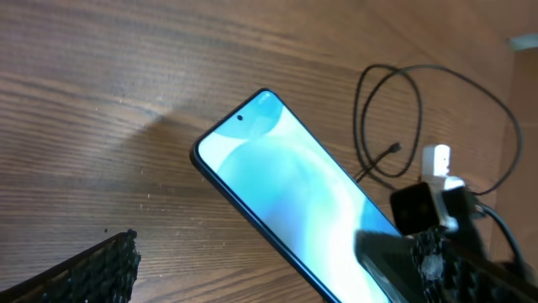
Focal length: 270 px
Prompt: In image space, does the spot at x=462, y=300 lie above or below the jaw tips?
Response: below

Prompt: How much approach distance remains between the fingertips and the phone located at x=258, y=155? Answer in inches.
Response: roughly 2.5 in

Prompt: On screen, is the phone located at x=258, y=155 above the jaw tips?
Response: yes

